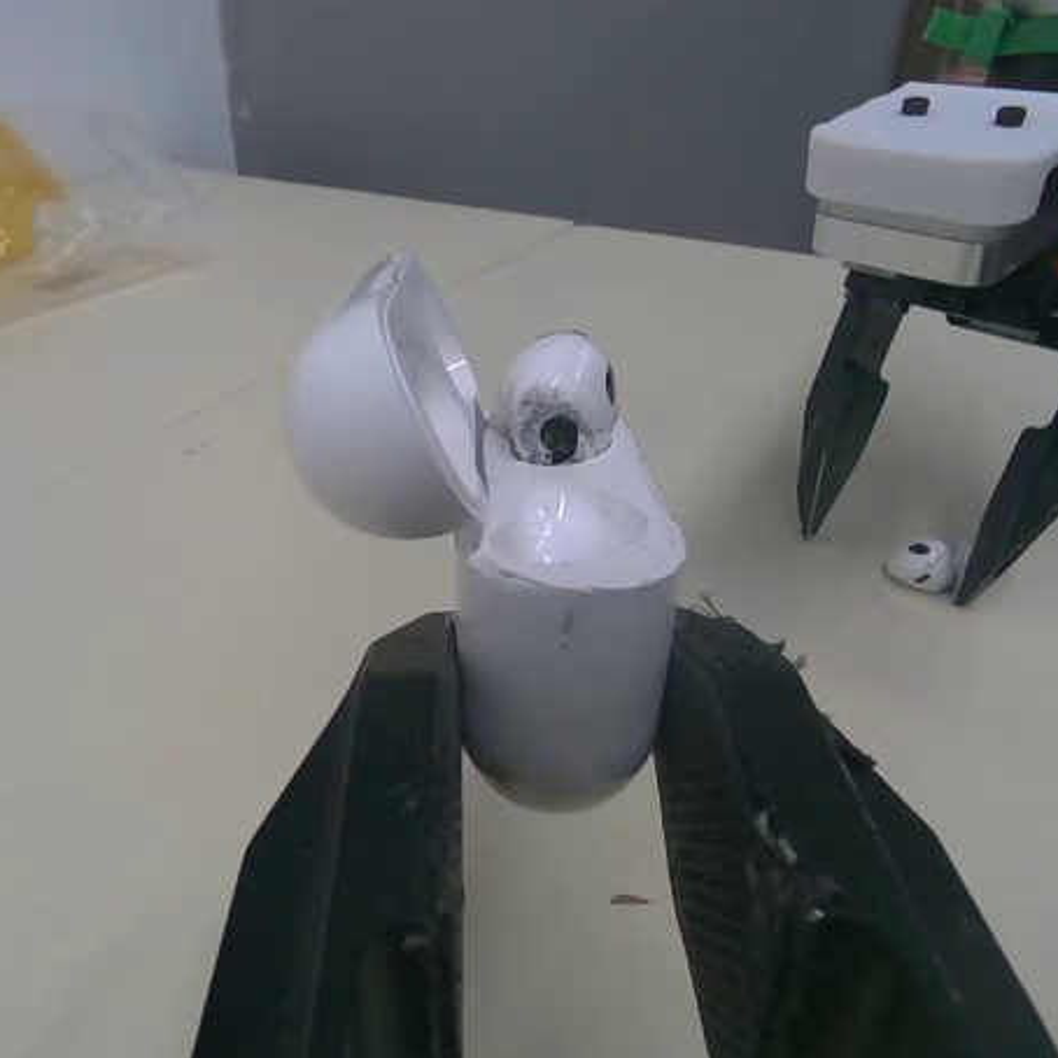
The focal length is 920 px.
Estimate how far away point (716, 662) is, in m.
0.08
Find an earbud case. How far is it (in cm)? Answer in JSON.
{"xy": [569, 553], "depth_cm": 7.6}
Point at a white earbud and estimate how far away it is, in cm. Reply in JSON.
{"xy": [924, 565], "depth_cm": 25.1}
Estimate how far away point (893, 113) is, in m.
0.19
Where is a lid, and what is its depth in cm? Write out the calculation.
Location: (383, 420)
Endpoints: (338, 310), (433, 535)
Size in the image = sqrt((433 - 338)^2 + (535 - 310)^2) = 244 px
Physical size ≈ 2.1 cm
Distance from the camera = focal length * physical size / size in the image = 920 * 2.1 / 244 = 7.9 cm
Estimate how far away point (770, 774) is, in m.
0.07
